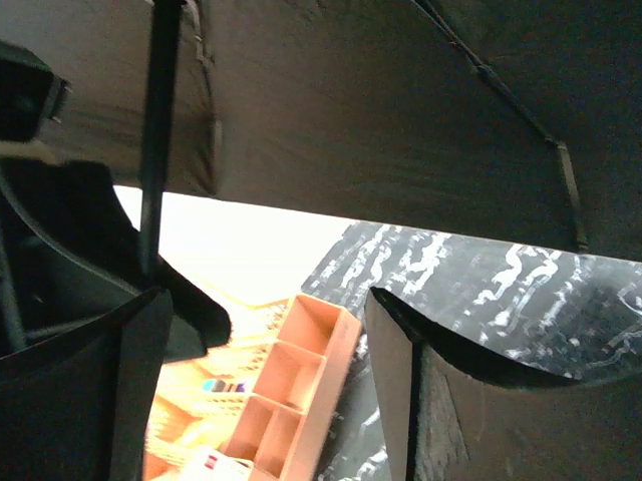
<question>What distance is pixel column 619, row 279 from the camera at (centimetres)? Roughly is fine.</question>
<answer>approximately 44 cm</answer>
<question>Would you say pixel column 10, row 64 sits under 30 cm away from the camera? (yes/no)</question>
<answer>yes</answer>
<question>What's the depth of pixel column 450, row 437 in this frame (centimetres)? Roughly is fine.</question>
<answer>approximately 8 cm</answer>
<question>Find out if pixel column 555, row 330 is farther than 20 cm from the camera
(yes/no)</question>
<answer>yes</answer>
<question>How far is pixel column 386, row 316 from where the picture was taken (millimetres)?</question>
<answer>approximately 119 mm</answer>
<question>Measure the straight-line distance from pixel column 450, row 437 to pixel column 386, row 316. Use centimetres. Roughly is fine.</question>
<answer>approximately 5 cm</answer>
